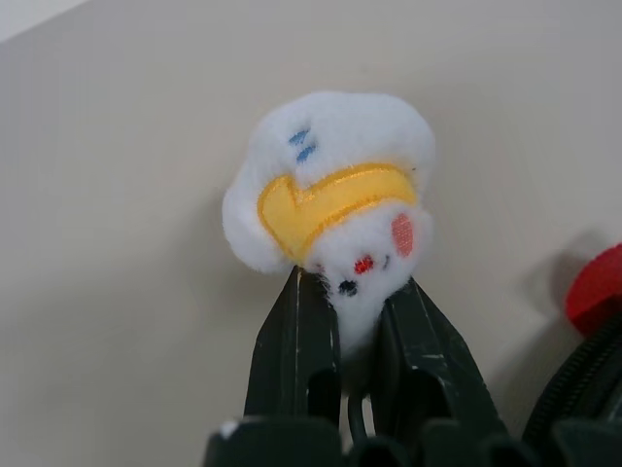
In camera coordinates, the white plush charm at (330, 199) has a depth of 7.4 centimetres.
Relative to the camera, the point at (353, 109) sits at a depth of 8.0 centimetres.
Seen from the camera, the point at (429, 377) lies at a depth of 6.0 centimetres.
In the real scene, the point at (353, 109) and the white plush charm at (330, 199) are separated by 2.1 centimetres, point to point.
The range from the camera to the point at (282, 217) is 8.0 centimetres.
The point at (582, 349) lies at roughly 9.5 centimetres from the camera.
